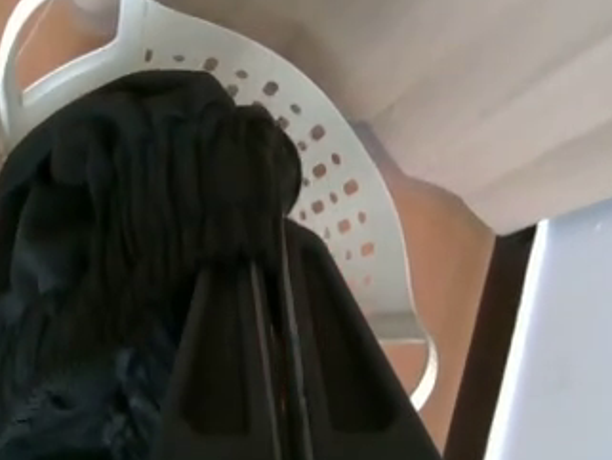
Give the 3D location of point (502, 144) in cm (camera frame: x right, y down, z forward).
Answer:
(27.7, -12.1, 94.7)

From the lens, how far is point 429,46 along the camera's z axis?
82.6cm

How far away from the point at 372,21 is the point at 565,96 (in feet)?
0.832

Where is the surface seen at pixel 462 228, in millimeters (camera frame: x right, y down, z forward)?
(266, -1, 1129)

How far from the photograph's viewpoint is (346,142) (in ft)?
2.241

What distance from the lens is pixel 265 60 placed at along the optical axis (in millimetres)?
650

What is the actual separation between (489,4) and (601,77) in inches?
6.35

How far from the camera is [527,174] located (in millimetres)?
987

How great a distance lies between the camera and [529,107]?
862mm

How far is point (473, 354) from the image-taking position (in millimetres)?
1046

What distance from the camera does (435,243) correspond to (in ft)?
3.594

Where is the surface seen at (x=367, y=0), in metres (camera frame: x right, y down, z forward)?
(0.071, -0.278, 0.790)

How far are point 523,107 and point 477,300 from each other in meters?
0.362

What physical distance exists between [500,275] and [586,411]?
308 mm

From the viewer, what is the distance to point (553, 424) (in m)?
0.854

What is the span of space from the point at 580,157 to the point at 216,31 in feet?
1.812

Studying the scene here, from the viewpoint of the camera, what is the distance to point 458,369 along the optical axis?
3.399 feet
